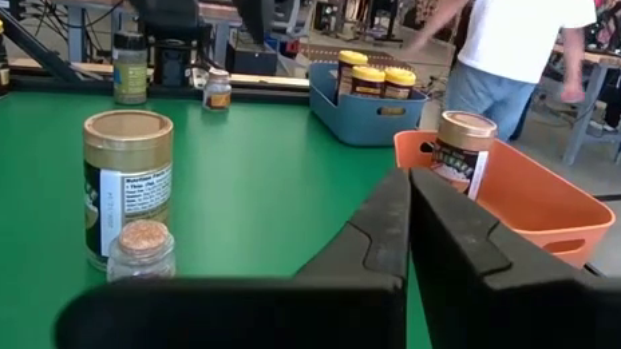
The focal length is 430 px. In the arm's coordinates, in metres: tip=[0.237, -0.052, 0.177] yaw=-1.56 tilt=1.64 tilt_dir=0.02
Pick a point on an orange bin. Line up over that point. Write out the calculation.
Orange bin: at (534, 206)
Going straight down, the gripper lands: below the picture
Error right in the picture ≈ 0.206 m
Error up in the picture ≈ 0.317 m
Picture right, in the arm's axes = (cos(yaw), sin(yaw)) = (cos(-1.56), sin(-1.56)) = (0.011, -1.000)
Picture up, in the arm's axes = (-sin(yaw), cos(yaw)) = (1.000, 0.011)
Move = error right × picture right + error up × picture up = 0.206 × (0.011, -1.000) + 0.317 × (1.000, 0.011) = (0.319, -0.203) m
Target = tip + move = (0.237, -0.052) + (0.319, -0.203) = (0.556, -0.255) m
Length of the move = √(0.319² + (-0.203)²) = 0.378 m
Lined up before the move (within 0.02 m)? 0.378 ≥ 0.02, so no
